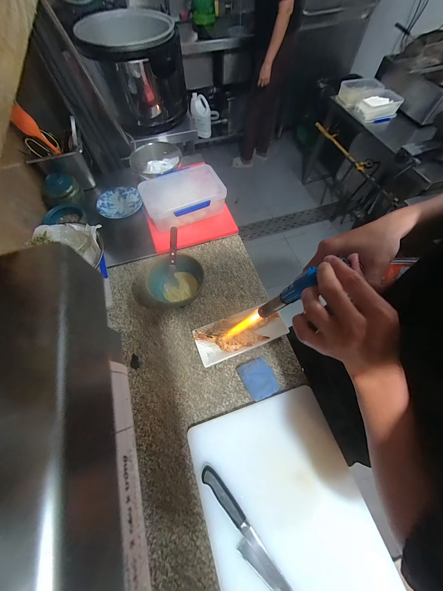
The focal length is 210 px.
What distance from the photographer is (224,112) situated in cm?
210.0

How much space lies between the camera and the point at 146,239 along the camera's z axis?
2.628 ft

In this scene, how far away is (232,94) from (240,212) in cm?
100.3

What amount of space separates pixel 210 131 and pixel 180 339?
242.6cm

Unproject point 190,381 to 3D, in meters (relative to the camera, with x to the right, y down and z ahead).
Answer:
(-0.078, 0.215, 0.532)

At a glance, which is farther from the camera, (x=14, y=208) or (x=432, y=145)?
(x=432, y=145)

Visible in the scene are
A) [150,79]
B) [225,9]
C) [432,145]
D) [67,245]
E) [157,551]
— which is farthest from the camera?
[225,9]

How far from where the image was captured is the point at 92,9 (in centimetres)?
79.6

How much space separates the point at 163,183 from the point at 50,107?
1.449ft

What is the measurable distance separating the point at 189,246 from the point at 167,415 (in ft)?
1.600

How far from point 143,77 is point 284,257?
4.443 ft

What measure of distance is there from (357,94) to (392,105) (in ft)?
0.882

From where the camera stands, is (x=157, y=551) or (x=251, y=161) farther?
(x=251, y=161)

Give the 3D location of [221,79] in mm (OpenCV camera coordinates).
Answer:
(1, -1805, 1789)

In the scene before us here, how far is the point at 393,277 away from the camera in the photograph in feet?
0.964

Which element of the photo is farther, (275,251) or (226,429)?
(275,251)

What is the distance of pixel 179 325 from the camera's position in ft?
1.945

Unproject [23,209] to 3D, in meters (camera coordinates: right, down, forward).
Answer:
(-0.582, -0.252, 0.626)

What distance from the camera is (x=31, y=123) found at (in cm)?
67.9

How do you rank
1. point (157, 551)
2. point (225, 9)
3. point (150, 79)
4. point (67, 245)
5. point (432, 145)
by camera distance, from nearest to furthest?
1. point (157, 551)
2. point (67, 245)
3. point (150, 79)
4. point (432, 145)
5. point (225, 9)

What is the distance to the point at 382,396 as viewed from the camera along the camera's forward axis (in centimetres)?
23.7

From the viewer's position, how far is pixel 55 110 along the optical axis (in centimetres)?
69.2

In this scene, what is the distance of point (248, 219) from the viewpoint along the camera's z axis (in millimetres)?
2200
